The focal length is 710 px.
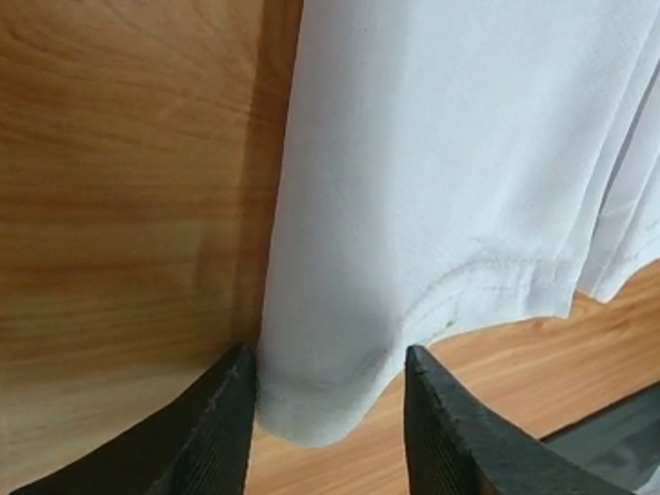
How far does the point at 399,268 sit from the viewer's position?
0.147m

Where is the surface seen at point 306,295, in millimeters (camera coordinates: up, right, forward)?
(-9, -4, 133)

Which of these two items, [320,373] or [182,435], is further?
[320,373]

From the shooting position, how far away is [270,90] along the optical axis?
0.379ft

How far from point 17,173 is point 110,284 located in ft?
0.088

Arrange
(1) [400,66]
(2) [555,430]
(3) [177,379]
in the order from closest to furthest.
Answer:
1. (1) [400,66]
2. (3) [177,379]
3. (2) [555,430]

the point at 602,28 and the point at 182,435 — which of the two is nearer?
the point at 182,435

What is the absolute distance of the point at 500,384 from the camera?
0.244 metres

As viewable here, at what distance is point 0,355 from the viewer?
11.1cm

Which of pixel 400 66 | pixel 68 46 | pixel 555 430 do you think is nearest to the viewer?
pixel 68 46

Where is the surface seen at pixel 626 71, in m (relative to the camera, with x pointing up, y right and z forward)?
(0.041, 0.069, 0.166)

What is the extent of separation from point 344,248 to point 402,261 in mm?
22

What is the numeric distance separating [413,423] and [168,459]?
5.3 cm

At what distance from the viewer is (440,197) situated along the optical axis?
5.92 inches

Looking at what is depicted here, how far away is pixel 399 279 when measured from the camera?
0.487 feet

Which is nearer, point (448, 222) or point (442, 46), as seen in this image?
point (442, 46)

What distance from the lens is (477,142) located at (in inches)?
5.86

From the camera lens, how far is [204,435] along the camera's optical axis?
95mm

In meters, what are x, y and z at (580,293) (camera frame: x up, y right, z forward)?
(-0.016, 0.086, 0.244)

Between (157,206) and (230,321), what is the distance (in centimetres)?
3.4

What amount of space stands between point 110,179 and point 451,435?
6.2cm

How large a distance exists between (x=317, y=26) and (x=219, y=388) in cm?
5.9

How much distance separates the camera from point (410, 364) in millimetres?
133
